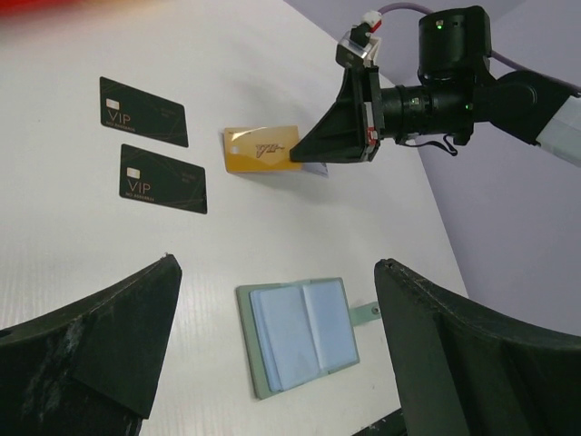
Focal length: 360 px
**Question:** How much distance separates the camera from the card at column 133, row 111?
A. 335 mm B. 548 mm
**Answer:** A

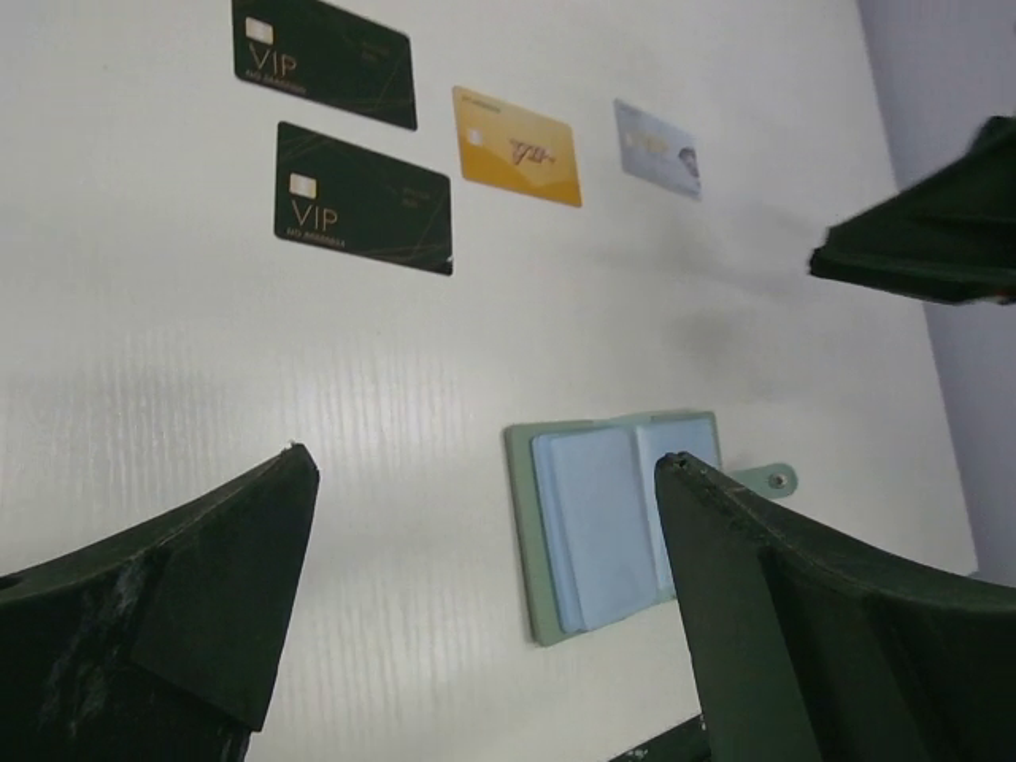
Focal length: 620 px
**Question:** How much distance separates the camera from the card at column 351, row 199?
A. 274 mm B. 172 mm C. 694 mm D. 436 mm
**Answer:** A

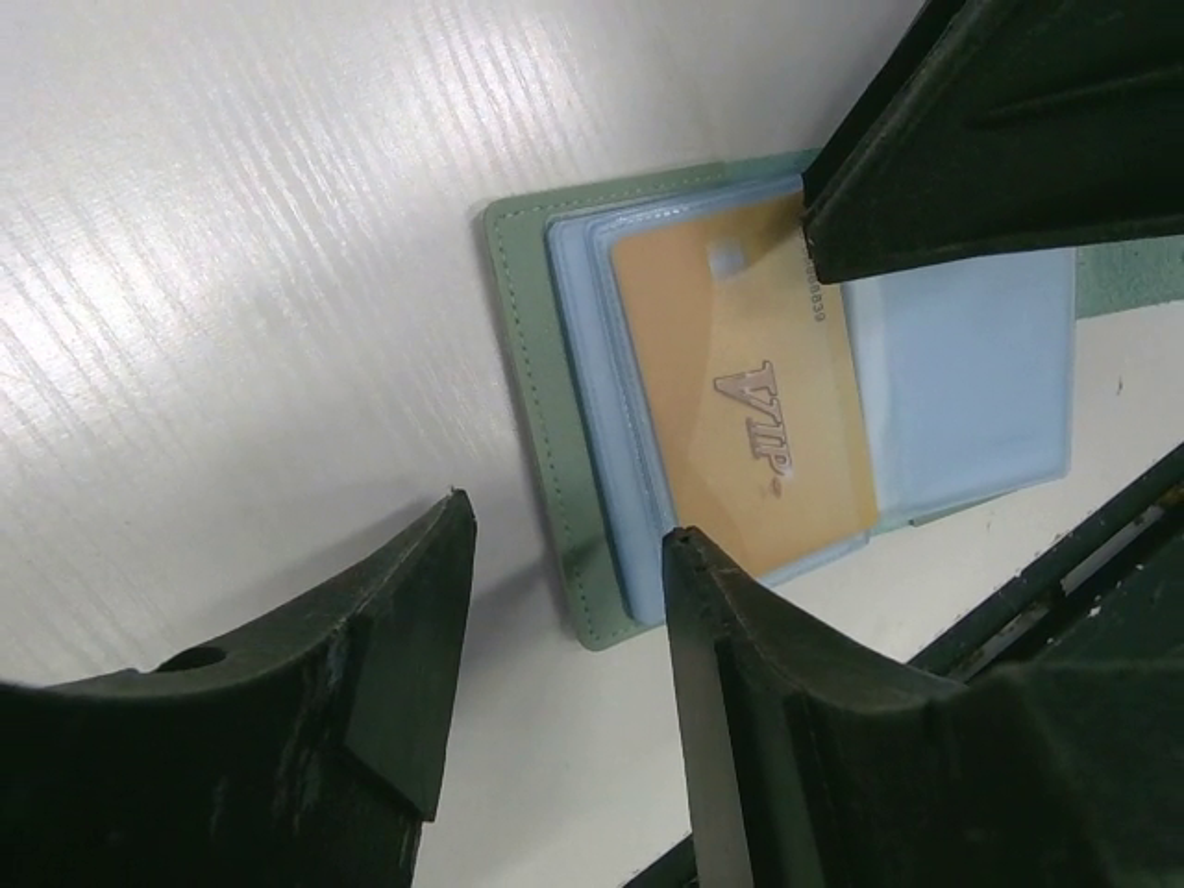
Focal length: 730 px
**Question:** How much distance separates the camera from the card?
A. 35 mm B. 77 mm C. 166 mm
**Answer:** C

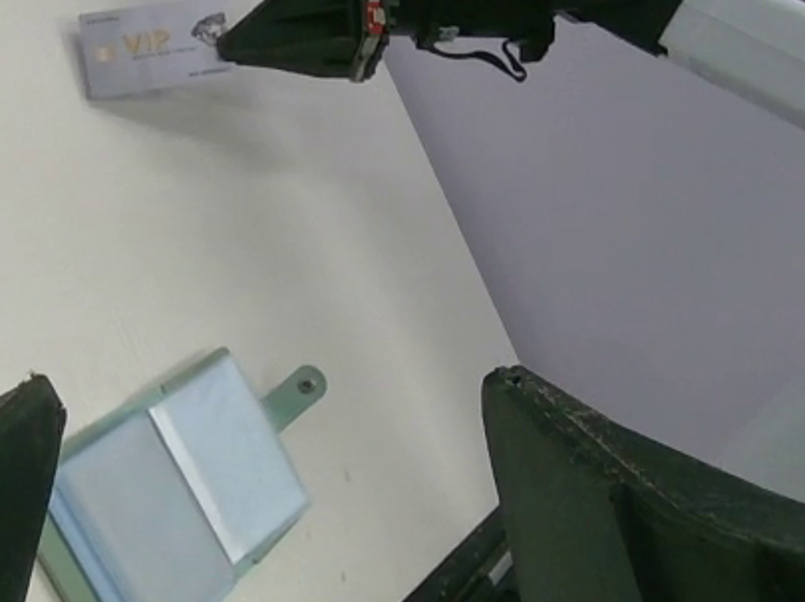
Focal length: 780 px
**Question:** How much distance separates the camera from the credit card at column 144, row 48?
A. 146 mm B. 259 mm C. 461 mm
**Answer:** C

